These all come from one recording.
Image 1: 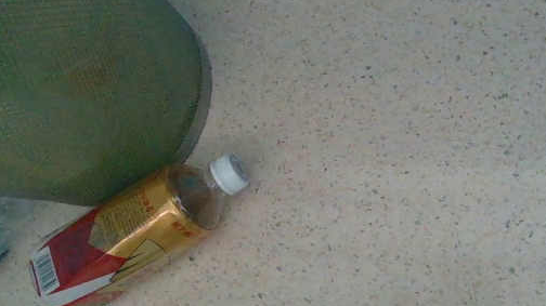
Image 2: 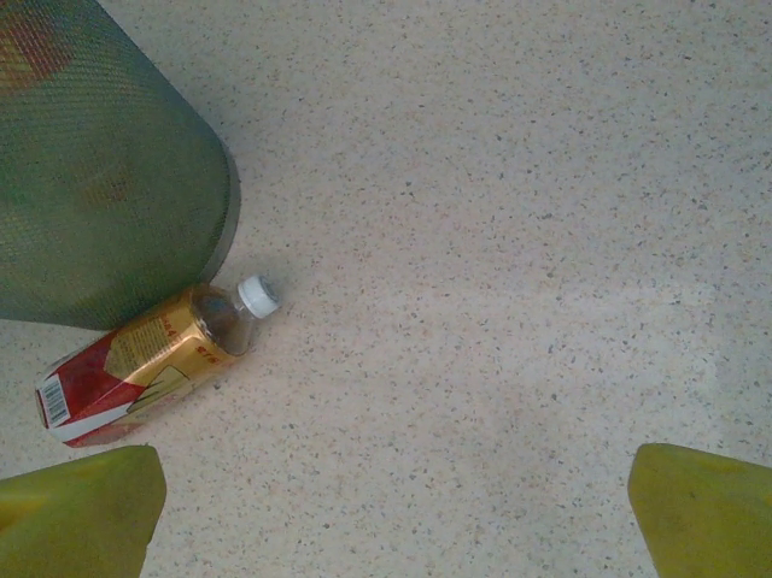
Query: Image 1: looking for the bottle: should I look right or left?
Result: left
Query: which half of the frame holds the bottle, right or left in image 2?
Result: left
